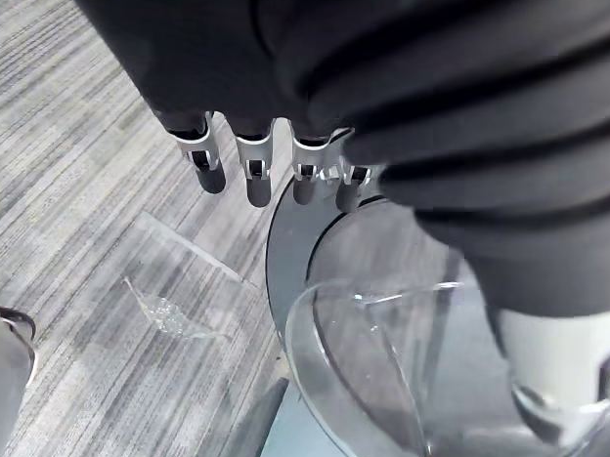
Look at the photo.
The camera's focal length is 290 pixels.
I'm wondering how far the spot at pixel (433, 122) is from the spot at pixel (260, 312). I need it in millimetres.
678 mm
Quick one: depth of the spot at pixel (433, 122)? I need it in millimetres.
53 mm
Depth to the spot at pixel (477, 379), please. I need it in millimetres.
227 mm
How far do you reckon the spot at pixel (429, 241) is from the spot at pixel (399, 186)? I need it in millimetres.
186 mm
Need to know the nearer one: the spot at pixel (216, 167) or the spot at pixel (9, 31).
The spot at pixel (216, 167)
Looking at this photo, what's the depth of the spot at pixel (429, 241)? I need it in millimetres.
238 mm
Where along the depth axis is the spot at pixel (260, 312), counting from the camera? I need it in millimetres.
682 mm
